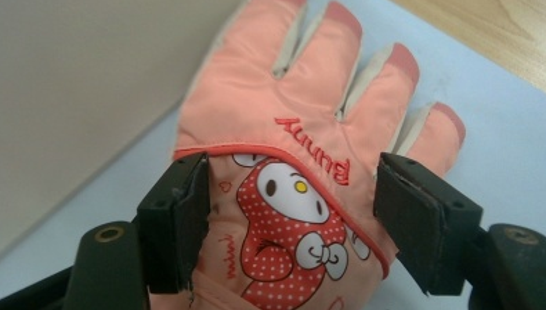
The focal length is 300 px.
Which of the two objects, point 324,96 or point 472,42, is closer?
point 324,96

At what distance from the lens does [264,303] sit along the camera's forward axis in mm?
80

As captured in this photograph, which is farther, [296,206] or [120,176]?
[120,176]

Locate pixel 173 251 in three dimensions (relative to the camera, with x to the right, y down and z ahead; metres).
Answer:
(-0.023, 0.022, 0.069)

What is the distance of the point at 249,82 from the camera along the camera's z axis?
113mm

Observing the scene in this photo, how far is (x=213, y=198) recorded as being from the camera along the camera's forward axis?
0.10m

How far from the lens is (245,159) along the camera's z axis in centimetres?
9.6

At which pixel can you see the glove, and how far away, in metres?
[300,163], 0.095 metres

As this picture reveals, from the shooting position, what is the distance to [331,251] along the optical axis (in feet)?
0.28

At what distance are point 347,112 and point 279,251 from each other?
2.46 inches

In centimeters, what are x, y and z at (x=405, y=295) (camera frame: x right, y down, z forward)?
(5.4, 5.7, 12.2)

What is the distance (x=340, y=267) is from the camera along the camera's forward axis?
0.09 meters

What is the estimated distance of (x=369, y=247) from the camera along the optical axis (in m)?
0.09

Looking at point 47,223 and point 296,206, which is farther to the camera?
point 47,223

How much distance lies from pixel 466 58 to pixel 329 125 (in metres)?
0.11

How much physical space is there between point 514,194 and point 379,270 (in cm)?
8.9

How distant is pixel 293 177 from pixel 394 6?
0.14m

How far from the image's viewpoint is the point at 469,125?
0.485 ft
